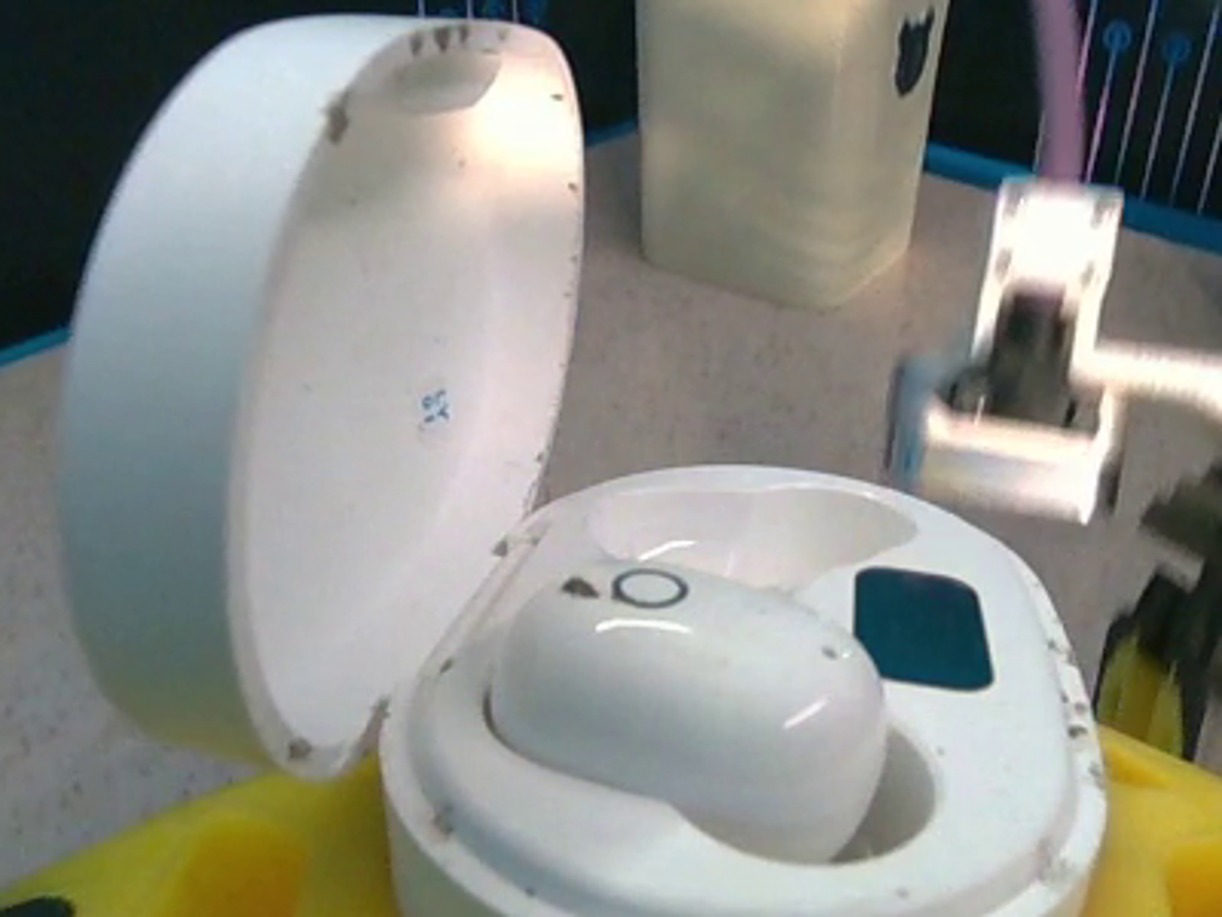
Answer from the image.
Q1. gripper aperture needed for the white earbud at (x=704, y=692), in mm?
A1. 12 millimetres wide.

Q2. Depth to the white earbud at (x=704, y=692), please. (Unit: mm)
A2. It's 57 millimetres away.

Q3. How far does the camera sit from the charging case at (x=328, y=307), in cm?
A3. It's about 6.9 centimetres away.

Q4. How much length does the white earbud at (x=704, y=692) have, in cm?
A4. It's about 2.0 centimetres long.

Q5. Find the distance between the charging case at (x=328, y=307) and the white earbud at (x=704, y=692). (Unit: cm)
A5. That's roughly 3.2 centimetres.

